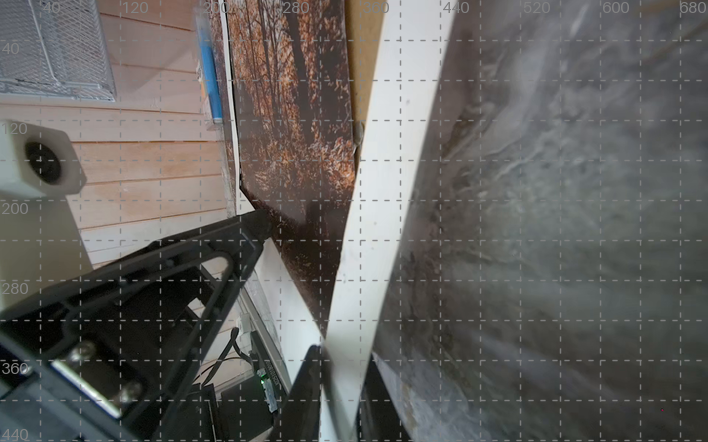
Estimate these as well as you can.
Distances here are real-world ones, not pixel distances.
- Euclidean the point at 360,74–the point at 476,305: 87 mm
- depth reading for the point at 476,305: 75 mm
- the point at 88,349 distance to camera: 87 mm
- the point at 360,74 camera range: 97 mm
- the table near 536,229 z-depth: 59 mm
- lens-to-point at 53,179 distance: 124 mm
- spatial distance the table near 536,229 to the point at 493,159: 19 mm
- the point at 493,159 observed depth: 64 mm
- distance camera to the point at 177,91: 469 mm
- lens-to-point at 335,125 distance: 114 mm
